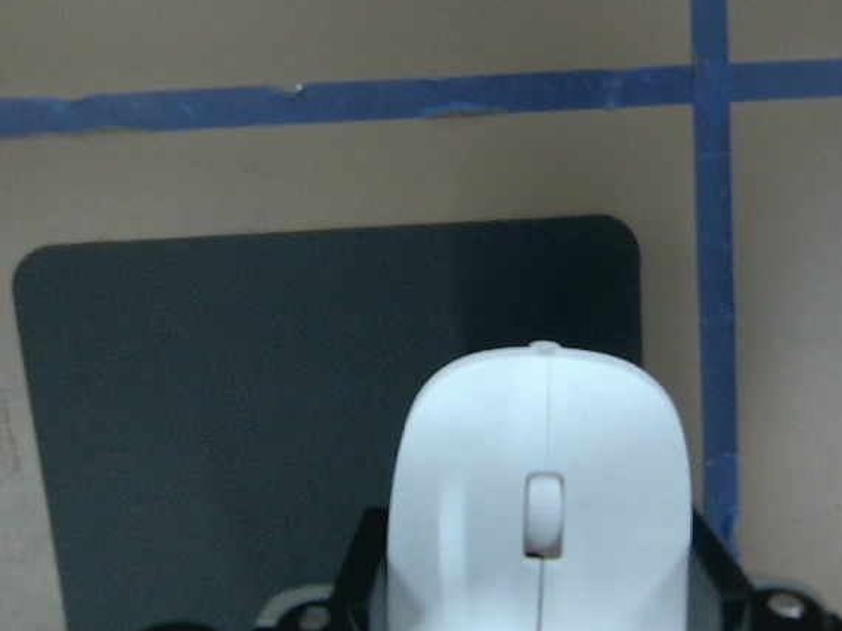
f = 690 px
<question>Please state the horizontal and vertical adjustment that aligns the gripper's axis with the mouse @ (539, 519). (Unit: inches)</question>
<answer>0.0 inches to the right and 0.6 inches up, roughly.</answer>
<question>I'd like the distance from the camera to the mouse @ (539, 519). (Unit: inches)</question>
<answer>It's about 5.4 inches away.</answer>
